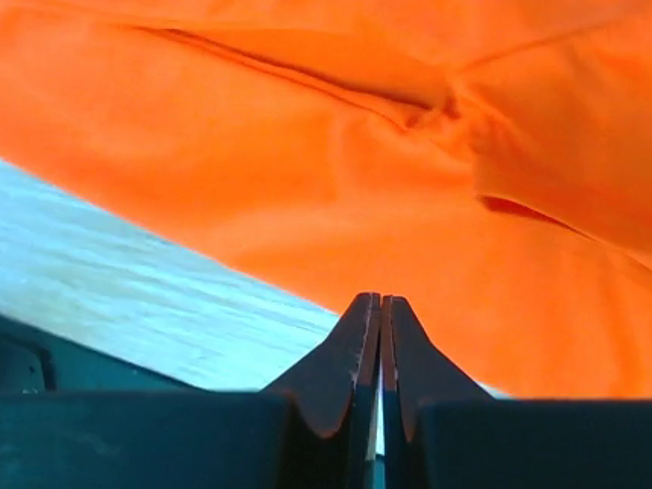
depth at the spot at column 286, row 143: 27.6 cm
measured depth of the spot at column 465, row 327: 26.0 cm
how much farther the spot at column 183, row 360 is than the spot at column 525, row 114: 15.4 cm
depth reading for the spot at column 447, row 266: 25.5 cm
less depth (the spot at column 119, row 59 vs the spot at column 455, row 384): The spot at column 455, row 384
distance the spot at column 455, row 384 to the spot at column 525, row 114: 16.0 cm
